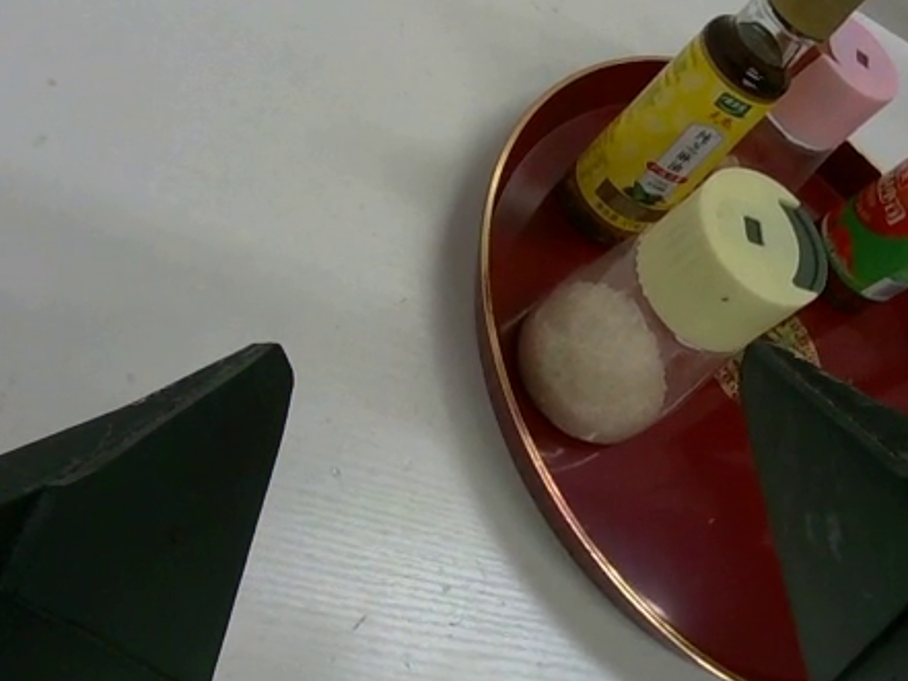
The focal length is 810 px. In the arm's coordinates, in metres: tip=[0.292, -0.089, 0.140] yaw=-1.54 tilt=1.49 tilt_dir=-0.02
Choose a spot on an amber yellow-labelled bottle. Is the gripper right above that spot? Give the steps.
Amber yellow-labelled bottle: pixel (713, 91)
Spot straight below the gripper: (316, 535)
Error right in the picture ≈ 0.087 m
Error up in the picture ≈ 0.135 m
Picture right, in the arm's axes = (cos(yaw), sin(yaw)) = (cos(-1.54), sin(-1.54)) = (0.031, -1.000)
Picture up, in the arm's axes = (-sin(yaw), cos(yaw)) = (1.000, 0.031)
Move = error right × picture right + error up × picture up = 0.087 × (0.031, -1.000) + 0.135 × (1.000, 0.031) = (0.138, -0.083) m
Goal = tip + move = (0.292, -0.089) + (0.138, -0.083) = (0.430, -0.172) m
Length of the move = √(0.138² + (-0.083)²) = 0.161 m
Lined up (within 0.02 m)? 0.161 ≥ 0.02, so no
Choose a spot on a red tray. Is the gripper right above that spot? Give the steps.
Red tray: pixel (659, 513)
Spot straight below the gripper: (316, 535)
Error right in the picture ≈ 0.124 m
Error up in the picture ≈ 0.022 m
Picture right, in the arm's axes = (cos(yaw), sin(yaw)) = (cos(-1.54), sin(-1.54)) = (0.031, -1.000)
Picture up, in the arm's axes = (-sin(yaw), cos(yaw)) = (1.000, 0.031)
Move = error right × picture right + error up × picture up = 0.124 × (0.031, -1.000) + 0.022 × (1.000, 0.031) = (0.026, -0.123) m
Goal = tip + move = (0.292, -0.089) + (0.026, -0.123) = (0.318, -0.212) m
Length of the move = √(0.026² + (-0.123)²) = 0.126 m
Lined up (within 0.02 m)? 0.126 ≥ 0.02, so no
